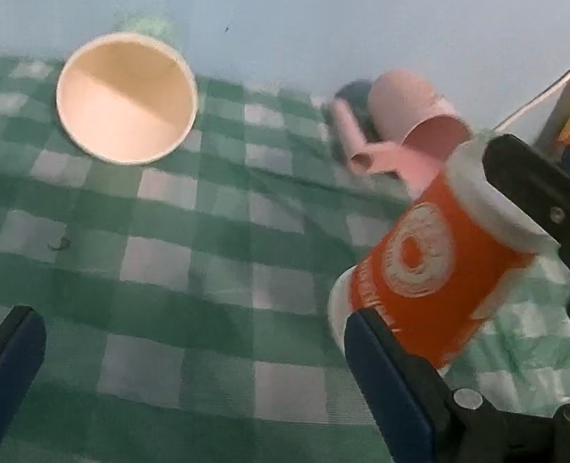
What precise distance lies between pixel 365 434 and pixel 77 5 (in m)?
0.384

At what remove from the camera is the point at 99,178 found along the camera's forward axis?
0.244 m

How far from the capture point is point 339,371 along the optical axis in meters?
0.210

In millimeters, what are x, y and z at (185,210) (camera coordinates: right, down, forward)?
(-60, -12, 250)

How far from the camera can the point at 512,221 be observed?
150mm

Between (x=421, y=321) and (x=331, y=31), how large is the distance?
300 millimetres

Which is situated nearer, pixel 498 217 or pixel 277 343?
pixel 498 217

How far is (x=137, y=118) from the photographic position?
26.9 centimetres

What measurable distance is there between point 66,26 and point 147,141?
0.546 feet

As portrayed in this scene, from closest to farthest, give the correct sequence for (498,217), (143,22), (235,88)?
1. (498,217)
2. (143,22)
3. (235,88)

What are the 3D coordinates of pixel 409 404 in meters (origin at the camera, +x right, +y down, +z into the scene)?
(0.027, 0.036, 0.081)

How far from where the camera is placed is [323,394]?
0.199 m

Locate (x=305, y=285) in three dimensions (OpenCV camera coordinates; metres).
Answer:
(0.012, 0.031, 0.243)

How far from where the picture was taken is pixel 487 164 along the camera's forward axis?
146 millimetres

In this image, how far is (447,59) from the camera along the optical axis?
425 mm

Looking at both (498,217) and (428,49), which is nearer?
(498,217)

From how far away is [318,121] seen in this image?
382 mm

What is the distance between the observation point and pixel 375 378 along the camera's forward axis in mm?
99

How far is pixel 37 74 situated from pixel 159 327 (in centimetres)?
25.6

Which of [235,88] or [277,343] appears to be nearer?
[277,343]

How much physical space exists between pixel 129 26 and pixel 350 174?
201 millimetres

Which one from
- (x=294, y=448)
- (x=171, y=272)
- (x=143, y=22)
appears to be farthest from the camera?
(x=143, y=22)

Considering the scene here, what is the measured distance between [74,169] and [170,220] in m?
0.072
